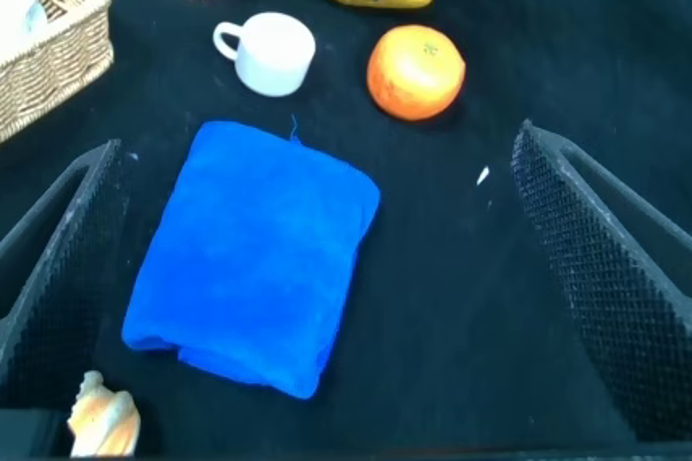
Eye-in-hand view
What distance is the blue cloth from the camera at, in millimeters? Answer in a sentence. That's 288 mm.
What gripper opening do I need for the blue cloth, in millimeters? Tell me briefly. Something like 114 mm.
